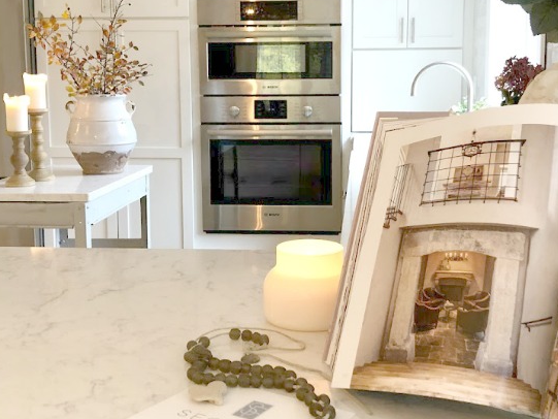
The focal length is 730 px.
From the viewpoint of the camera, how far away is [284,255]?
72 cm

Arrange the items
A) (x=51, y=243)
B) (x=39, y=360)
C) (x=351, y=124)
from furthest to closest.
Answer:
(x=351, y=124)
(x=51, y=243)
(x=39, y=360)

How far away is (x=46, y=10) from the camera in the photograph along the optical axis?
360cm

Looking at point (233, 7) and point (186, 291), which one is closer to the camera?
point (186, 291)

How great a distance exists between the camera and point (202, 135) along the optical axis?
3.61 metres

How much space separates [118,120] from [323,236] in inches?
50.0

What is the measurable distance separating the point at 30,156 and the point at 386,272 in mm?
2552

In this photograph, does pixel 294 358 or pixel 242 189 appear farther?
pixel 242 189

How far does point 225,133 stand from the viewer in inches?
141

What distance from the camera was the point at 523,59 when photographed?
1.93 meters

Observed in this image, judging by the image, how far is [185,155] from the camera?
3.65 meters

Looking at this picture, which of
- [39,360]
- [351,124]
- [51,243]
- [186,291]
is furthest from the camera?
[351,124]

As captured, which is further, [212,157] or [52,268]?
[212,157]

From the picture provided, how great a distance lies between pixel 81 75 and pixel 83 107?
5.2 inches

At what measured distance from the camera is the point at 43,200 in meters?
2.47

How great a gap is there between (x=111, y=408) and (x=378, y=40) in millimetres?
3346

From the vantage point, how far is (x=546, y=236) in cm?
49

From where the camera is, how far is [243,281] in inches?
35.3

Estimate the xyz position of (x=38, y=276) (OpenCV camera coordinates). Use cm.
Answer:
(-30, 8, 92)

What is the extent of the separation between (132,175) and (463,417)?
2.49 meters

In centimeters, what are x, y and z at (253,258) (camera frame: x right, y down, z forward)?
(-4, 7, 102)

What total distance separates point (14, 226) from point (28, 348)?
1.92m

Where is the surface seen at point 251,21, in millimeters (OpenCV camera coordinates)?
(-134, -903, 3485)
